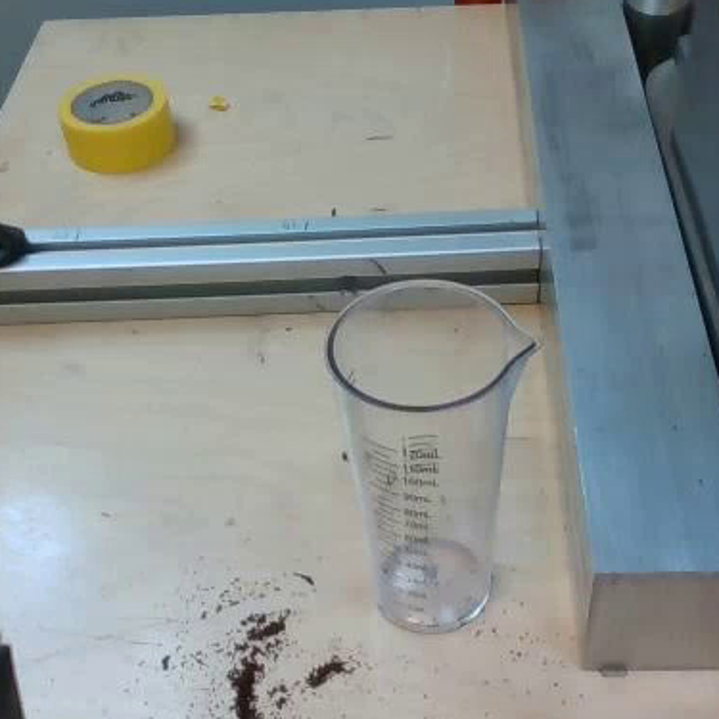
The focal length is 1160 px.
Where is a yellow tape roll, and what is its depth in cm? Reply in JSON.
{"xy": [117, 125], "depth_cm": 58.7}
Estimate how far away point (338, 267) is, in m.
0.50
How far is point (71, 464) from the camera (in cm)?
45.9
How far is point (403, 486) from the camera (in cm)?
33.3
